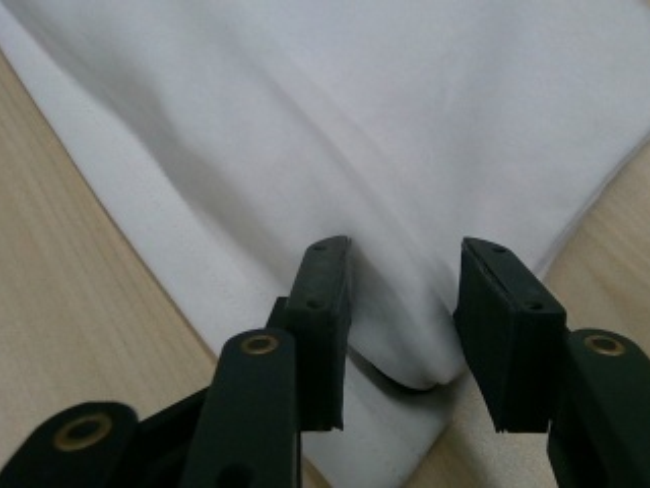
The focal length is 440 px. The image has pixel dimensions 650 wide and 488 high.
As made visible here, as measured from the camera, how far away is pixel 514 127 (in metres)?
0.119

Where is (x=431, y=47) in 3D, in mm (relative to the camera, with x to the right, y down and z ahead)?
(33, -61, 135)

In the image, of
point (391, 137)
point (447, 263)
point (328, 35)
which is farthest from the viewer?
point (328, 35)

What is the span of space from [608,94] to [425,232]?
0.285 ft

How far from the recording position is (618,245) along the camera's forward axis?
0.393 feet

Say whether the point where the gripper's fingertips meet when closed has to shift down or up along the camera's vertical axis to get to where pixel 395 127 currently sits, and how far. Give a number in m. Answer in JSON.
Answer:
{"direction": "up", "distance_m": 0.039}

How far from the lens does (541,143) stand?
0.380 feet

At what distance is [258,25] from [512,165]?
0.095m

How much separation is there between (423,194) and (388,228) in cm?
1.7

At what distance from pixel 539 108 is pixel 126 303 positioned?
12.6 cm

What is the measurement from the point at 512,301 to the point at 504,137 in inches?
2.55

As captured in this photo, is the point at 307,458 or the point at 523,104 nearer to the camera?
the point at 307,458

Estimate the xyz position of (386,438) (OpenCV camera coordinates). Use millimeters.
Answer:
(14, 45, 100)

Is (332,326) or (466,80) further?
(466,80)

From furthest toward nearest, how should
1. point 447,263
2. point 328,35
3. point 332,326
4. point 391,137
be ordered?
point 328,35 → point 391,137 → point 447,263 → point 332,326

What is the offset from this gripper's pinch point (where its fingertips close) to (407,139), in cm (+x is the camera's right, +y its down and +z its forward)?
(0.4, -3.5, 0.8)

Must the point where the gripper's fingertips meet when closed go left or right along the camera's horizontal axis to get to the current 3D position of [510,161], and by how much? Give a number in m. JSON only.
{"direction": "right", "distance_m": 0.031}

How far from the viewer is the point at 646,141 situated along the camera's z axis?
13.3cm

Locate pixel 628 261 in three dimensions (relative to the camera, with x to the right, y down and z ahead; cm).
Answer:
(8.6, 0.5, 11.7)

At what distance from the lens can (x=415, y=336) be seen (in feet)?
0.295

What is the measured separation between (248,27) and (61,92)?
6.2 cm

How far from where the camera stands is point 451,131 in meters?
0.119

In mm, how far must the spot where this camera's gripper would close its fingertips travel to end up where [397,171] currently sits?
25

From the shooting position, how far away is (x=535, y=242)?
107 mm

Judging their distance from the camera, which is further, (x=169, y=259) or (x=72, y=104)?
(x=72, y=104)

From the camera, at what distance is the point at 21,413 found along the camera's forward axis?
10.5 cm

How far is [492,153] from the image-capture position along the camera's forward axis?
0.115 m
